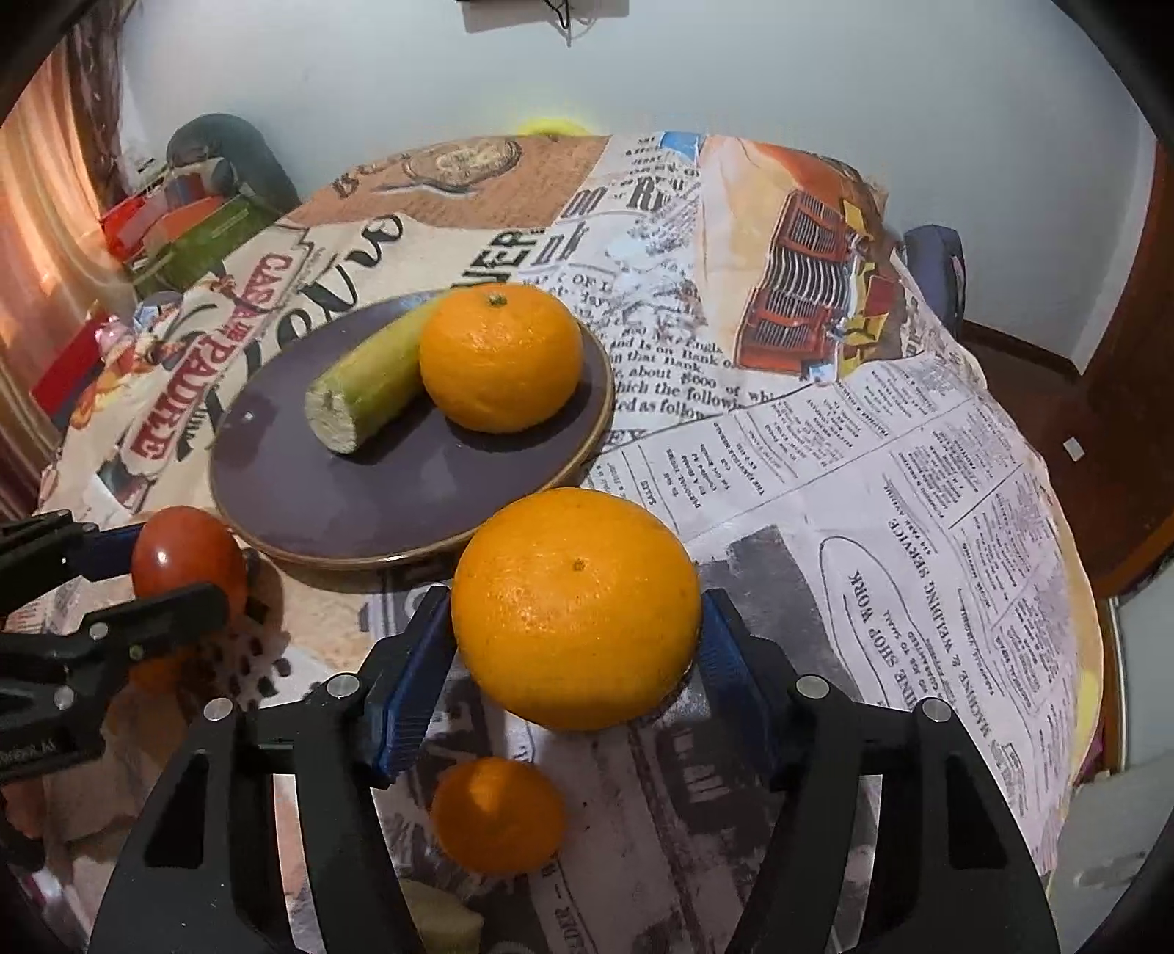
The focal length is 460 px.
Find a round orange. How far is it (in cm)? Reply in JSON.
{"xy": [577, 594], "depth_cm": 9.5}
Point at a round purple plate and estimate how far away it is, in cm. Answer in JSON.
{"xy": [425, 481], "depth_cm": 17.4}
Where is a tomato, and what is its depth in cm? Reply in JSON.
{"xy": [193, 551], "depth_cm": 10.9}
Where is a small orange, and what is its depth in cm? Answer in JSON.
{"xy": [499, 349], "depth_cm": 15.7}
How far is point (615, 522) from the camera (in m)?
0.11
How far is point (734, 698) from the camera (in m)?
0.08
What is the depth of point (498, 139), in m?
0.43
